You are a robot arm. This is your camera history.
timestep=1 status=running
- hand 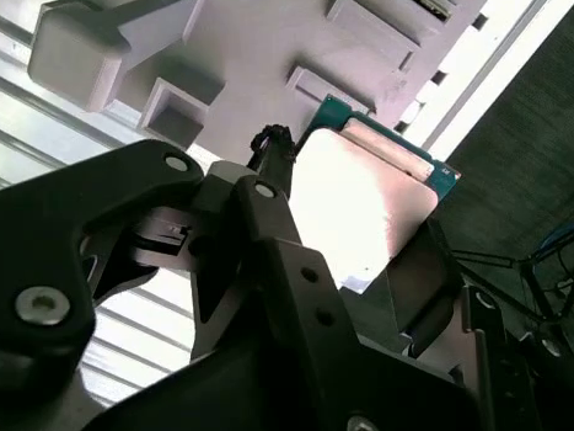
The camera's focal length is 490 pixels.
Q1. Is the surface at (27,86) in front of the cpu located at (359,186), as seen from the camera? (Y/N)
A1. N

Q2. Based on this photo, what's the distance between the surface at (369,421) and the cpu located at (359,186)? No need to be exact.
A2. 3 inches

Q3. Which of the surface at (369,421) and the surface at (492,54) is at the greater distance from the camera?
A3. the surface at (492,54)

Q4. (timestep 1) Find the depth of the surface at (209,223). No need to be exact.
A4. 4 inches

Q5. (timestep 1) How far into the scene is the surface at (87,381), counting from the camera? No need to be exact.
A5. 19 inches

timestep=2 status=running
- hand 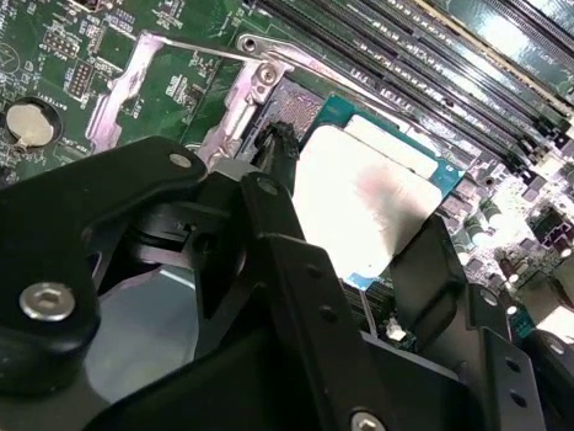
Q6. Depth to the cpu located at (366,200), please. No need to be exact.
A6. 6 inches

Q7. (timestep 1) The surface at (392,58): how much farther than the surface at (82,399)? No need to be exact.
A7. 9 inches

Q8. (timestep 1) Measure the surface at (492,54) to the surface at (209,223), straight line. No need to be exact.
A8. 10 inches

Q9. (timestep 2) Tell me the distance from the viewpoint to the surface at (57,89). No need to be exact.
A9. 9 inches

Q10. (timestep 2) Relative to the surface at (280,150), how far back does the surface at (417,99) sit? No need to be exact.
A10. 3 inches

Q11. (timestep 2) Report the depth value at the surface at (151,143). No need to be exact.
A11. 4 inches

